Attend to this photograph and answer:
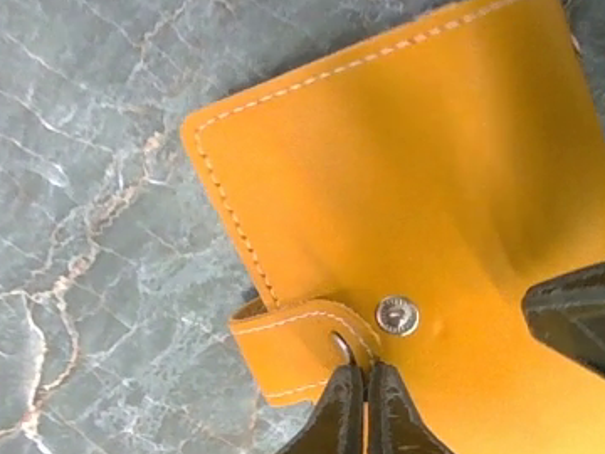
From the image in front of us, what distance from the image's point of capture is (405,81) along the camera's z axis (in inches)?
5.36

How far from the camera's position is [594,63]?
143 millimetres

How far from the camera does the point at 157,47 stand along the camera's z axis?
0.515 feet

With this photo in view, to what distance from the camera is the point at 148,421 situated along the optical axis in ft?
0.605

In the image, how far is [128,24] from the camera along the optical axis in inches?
6.17

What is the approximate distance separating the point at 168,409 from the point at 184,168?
0.061 meters

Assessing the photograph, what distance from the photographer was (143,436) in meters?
0.186

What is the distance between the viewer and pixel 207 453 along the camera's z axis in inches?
7.26

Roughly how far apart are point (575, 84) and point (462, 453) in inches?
3.11

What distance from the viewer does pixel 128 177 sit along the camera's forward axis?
16.6cm

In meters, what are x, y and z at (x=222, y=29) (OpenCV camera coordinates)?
(-0.016, -0.040, 0.154)

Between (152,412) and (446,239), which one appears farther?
(152,412)

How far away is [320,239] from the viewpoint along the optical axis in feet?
0.480

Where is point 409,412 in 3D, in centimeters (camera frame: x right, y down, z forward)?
(1.7, 2.9, 11.1)

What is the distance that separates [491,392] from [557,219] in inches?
1.52

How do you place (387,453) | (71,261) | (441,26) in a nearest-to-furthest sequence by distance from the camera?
(387,453) < (441,26) < (71,261)

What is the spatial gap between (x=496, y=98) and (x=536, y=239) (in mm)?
28

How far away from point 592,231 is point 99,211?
0.107 meters

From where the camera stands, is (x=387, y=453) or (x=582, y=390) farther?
(x=582, y=390)

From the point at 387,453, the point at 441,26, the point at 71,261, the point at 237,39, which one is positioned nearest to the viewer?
the point at 387,453

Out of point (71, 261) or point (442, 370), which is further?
point (71, 261)

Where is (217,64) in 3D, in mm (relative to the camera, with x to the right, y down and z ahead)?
(-17, -33, 156)

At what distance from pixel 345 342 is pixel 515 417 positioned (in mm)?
40
